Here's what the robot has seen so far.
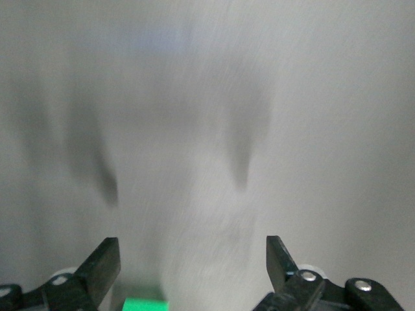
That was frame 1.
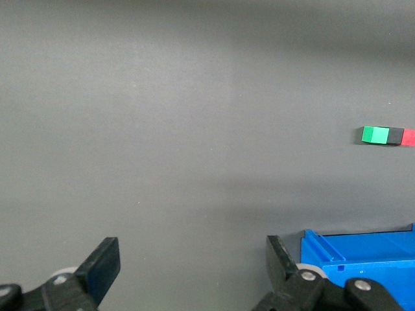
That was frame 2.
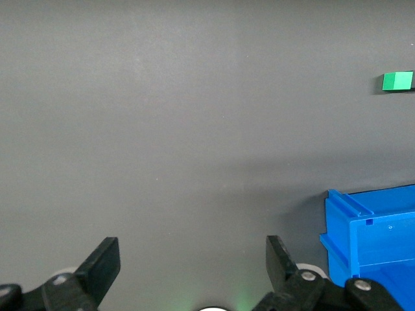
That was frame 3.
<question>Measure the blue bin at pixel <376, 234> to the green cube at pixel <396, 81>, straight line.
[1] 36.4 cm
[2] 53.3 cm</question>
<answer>1</answer>
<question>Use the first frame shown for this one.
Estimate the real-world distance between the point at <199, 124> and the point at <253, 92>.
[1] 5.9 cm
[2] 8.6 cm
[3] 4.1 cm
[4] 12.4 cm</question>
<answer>3</answer>
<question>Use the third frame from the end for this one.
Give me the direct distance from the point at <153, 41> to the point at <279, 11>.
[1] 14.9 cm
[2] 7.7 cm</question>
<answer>2</answer>
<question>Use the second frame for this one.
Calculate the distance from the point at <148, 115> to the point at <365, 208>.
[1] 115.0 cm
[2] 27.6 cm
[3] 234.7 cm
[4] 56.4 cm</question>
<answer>4</answer>
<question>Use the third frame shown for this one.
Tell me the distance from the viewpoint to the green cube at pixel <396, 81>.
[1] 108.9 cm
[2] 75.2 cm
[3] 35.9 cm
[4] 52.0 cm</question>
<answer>4</answer>
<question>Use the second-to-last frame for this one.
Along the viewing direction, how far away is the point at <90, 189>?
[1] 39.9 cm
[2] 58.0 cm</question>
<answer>2</answer>
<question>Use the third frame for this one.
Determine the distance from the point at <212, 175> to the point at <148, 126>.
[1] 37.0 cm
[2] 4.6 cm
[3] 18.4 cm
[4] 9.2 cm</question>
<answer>3</answer>
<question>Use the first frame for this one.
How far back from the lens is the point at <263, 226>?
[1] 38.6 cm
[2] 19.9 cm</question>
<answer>2</answer>
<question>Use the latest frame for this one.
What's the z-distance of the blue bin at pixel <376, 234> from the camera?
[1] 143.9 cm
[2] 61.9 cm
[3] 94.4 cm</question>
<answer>2</answer>
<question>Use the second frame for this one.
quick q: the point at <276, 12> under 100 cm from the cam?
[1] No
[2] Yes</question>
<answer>2</answer>
